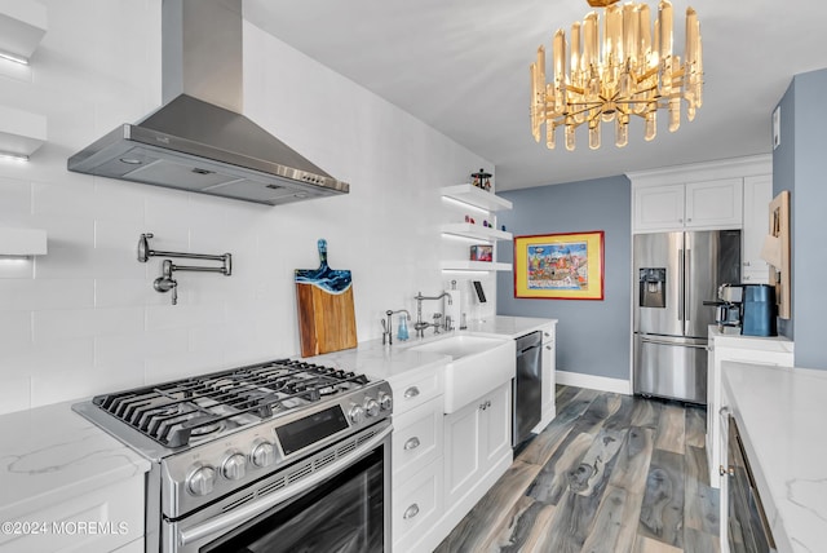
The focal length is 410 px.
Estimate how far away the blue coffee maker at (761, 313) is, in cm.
272.1
